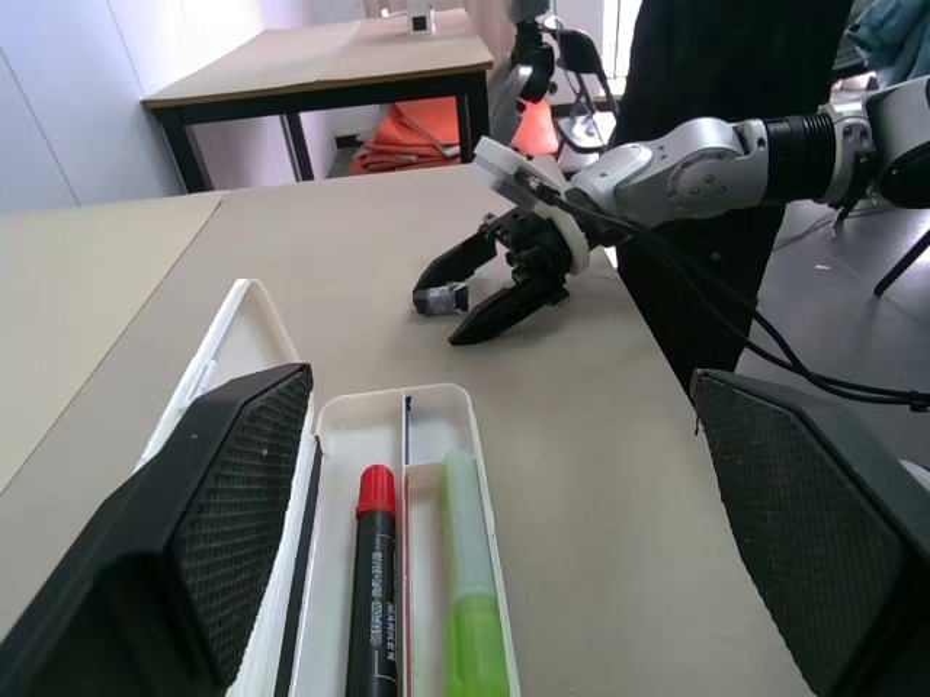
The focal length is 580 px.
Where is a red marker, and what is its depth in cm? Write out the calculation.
Pixel: (372, 635)
Edge pixels: (353, 580), (394, 581)
Apparent span = sqrt((394 - 353)^2 + (581 - 580)^2) = 41 px
True span ≈ 1.7 cm
Depth = focal length * true span / apparent span = 580 * 1.7 / 41 = 24.0 cm
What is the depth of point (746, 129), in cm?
36.2
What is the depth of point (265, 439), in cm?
8.0
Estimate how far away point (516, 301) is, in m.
0.396
